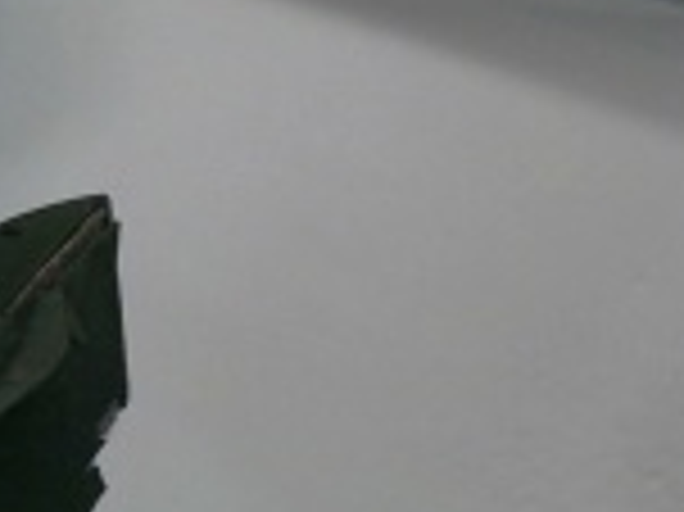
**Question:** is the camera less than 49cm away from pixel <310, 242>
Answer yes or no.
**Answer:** Yes.

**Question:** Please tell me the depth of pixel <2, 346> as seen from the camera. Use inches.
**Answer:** It's 3.0in away.

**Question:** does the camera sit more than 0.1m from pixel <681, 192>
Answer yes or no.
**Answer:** Yes.

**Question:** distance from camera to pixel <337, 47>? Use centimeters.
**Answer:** Pixel <337, 47> sits about 26.1cm away.

